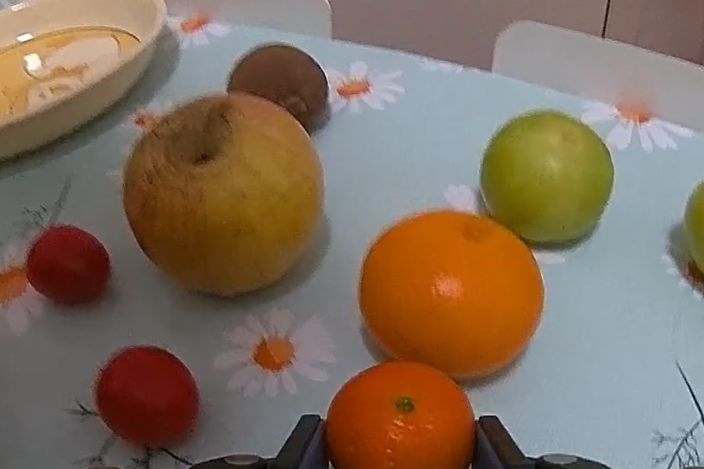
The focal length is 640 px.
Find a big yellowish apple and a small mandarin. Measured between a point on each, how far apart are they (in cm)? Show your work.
Big yellowish apple: pixel (222, 192), depth ≈ 19.6 cm
Small mandarin: pixel (400, 445), depth ≈ 12.6 cm
Difference across the image ≈ 8.2 cm
Depth difference = 19.6 - 12.6 = 7.0 cm
Distance = √(difference across the image² + depth difference²) = √(8.2² + 7.0²) = 10.8 cm
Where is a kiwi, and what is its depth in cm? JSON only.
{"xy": [278, 83], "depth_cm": 29.0}
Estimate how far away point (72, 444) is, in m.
0.19
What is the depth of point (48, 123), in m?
0.28
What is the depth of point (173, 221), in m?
0.20
